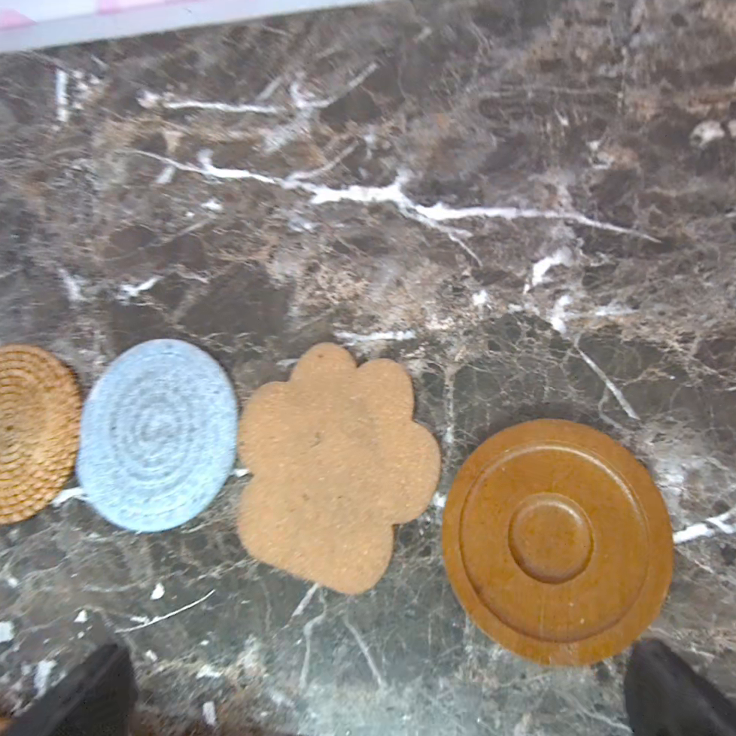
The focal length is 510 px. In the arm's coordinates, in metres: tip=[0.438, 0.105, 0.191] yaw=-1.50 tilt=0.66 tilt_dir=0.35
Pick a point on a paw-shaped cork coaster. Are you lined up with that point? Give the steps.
Paw-shaped cork coaster: pixel (344, 463)
Going straight down, the gripper lands at: (441, 544)
Error right in the picture: about -0.052 m
Error up in the picture: about 0.039 m
Picture right, in the arm's axes = (cos(yaw), sin(yaw)) = (cos(-1.50), sin(-1.50)) = (0.071, -0.997)
Picture up, in the arm's axes = (-sin(yaw), cos(yaw)) = (0.997, 0.071)
Move = error right * picture right + error up * picture up = -0.052 * (0.071, -0.997) + 0.039 * (0.997, 0.071) = (0.035, 0.055) m
Target = tip + move = (0.438, 0.105) + (0.035, 0.055) = (0.473, 0.160) m
Distance to move = sqrt(0.035^2 + 0.055^2) = 0.065 m
Lined up (within 0.02 m)? 0.065 >= 0.02, so no
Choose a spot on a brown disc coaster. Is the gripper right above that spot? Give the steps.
Brown disc coaster: pixel (13, 410)
Going straight down, the gripper lands at: (441, 544)
Error right in the picture: about -0.275 m
Error up in the picture: about 0.072 m
Picture right, in the arm's axes = (cos(yaw), sin(yaw)) = (cos(-1.50), sin(-1.50)) = (0.071, -0.997)
Picture up, in the arm's axes = (-sin(yaw), cos(yaw)) = (0.997, 0.071)
Move = error right * picture right + error up * picture up = -0.275 * (0.071, -0.997) + 0.072 * (0.997, 0.071) = (0.052, 0.279) m
Target = tip + move = (0.438, 0.105) + (0.052, 0.279) = (0.490, 0.384) m
Distance to move = sqrt(0.052^2 + 0.279^2) = 0.284 m
Lined up (within 0.02 m)? 0.284 >= 0.02, so no
